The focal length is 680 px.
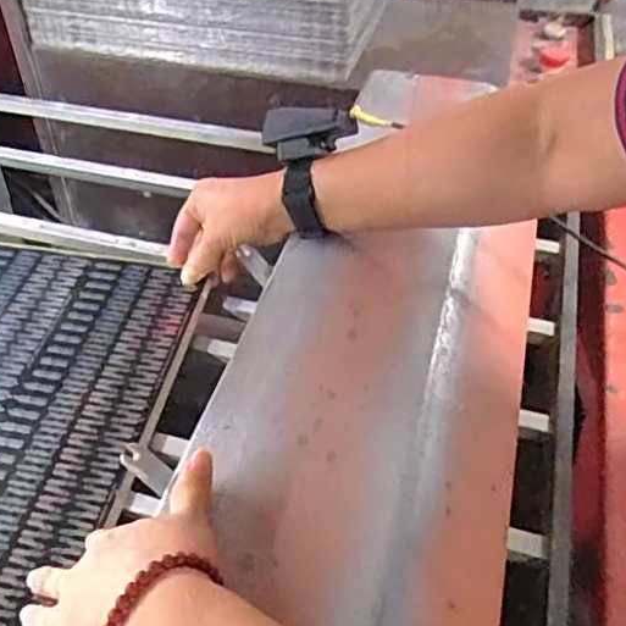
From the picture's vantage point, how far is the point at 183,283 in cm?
58.3

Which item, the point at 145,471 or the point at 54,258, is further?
the point at 54,258

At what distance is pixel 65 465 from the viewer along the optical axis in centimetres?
45.5

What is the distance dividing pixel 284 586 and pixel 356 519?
0.06 m

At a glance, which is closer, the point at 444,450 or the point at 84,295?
the point at 444,450

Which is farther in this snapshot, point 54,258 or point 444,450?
point 54,258

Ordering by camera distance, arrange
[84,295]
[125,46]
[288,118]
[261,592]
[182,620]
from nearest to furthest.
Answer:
[182,620] → [261,592] → [288,118] → [84,295] → [125,46]

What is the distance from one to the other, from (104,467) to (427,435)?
0.22 metres

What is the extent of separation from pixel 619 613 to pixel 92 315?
1.406ft

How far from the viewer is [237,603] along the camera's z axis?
10.25 inches

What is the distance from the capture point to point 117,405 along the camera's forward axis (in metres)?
0.49

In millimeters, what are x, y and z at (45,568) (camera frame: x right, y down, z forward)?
(-162, 155, 397)

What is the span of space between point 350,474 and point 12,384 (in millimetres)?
276

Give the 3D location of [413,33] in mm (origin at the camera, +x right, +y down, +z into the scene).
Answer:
(135, -384, 972)

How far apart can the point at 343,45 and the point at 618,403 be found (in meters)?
0.53

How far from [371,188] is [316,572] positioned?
0.863ft

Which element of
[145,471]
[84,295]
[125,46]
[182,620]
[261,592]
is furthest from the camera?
[125,46]

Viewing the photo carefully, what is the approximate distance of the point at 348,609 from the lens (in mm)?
339

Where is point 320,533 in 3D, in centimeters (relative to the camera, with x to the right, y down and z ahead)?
(0.3, 12.1, 37.2)

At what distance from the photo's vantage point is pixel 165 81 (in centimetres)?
90.9

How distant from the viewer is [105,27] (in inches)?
34.97

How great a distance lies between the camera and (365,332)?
18.77 inches

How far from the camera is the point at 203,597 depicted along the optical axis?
0.26 m
